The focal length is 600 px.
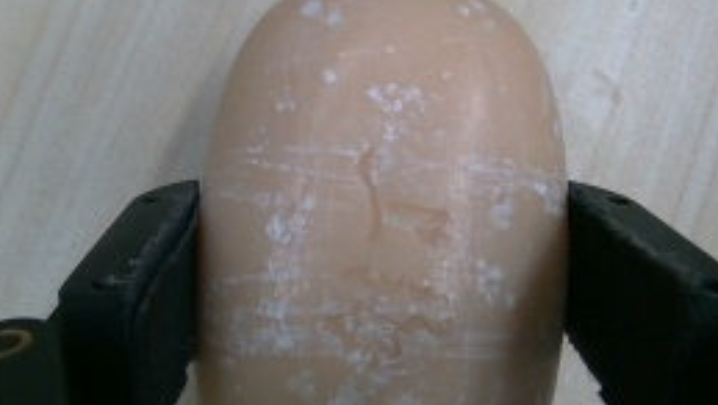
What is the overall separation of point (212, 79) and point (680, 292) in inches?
3.79

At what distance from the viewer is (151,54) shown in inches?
4.98

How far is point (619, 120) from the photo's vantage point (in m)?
0.135

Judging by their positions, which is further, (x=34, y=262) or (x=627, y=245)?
(x=34, y=262)

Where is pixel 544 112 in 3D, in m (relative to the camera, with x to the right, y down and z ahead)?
(0.027, -0.013, 0.089)

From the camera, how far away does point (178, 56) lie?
0.127 meters

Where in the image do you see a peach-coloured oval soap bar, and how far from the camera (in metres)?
(383, 256), 0.076 metres

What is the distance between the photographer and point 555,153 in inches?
3.53

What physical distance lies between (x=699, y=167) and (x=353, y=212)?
0.097 m

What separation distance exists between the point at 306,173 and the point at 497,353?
34 mm

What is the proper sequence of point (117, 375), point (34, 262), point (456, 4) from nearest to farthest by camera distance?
point (117, 375), point (456, 4), point (34, 262)

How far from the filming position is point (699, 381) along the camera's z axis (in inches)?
2.81

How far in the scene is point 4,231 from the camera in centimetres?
12.1

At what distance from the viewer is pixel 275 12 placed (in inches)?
3.55

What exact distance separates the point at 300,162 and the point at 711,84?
0.107 m

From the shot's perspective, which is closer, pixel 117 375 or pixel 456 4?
pixel 117 375

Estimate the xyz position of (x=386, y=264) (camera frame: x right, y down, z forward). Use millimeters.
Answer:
(3, 8, 76)

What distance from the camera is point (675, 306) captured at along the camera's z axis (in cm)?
7.1
